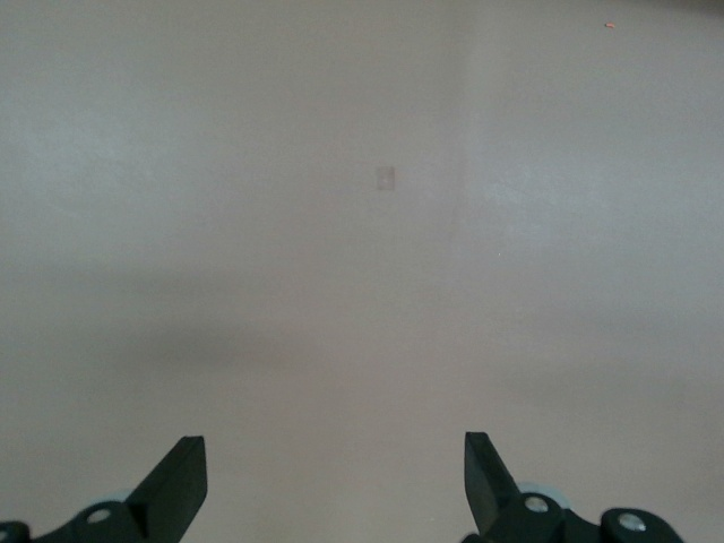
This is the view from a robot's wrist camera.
the depth at the point at (x=24, y=250) in cm?
54.3

the depth at the point at (x=660, y=144) in cm?
56.2

the depth at the point at (x=457, y=22) in cm?
53.1

the depth at the point at (x=608, y=415) in cm?
60.6

the depth at the point at (x=27, y=370) in cm?
56.1

the depth at the point at (x=545, y=423) in cm?
60.4

